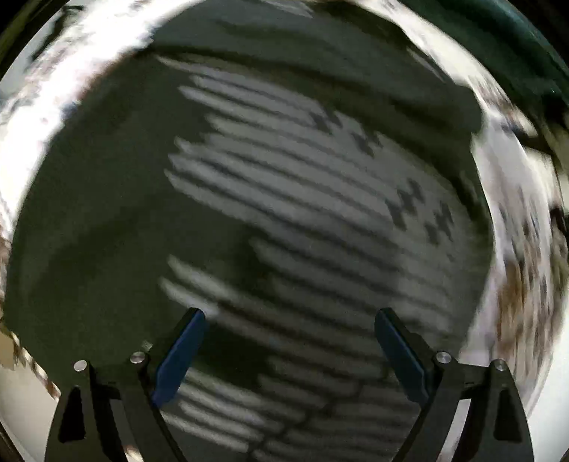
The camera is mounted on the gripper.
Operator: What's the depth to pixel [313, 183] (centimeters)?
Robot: 16.3 centimeters
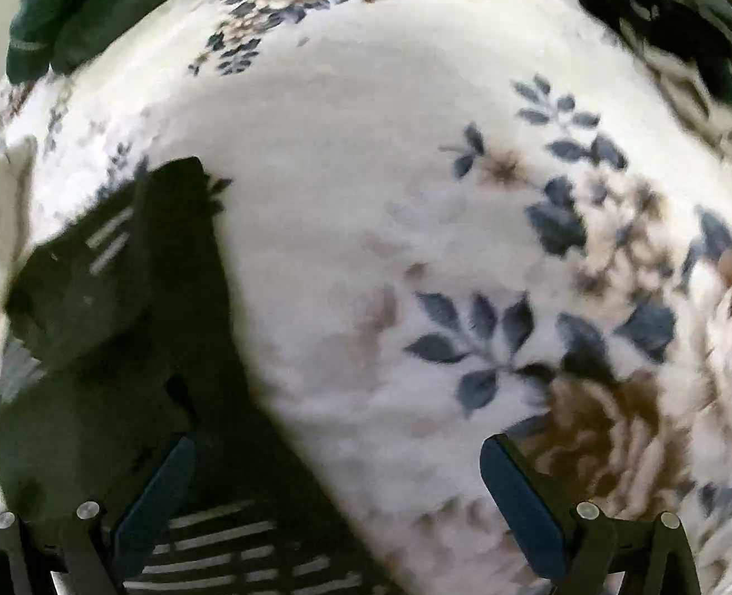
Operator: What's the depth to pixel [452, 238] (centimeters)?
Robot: 18.5 centimeters
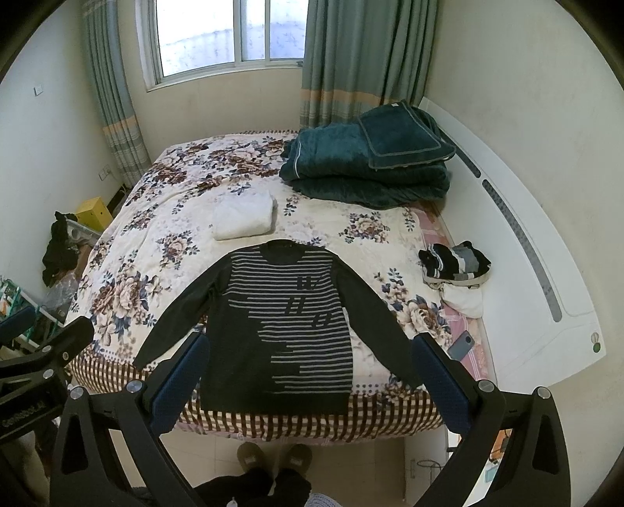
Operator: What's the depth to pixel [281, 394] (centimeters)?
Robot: 59.8 centimeters
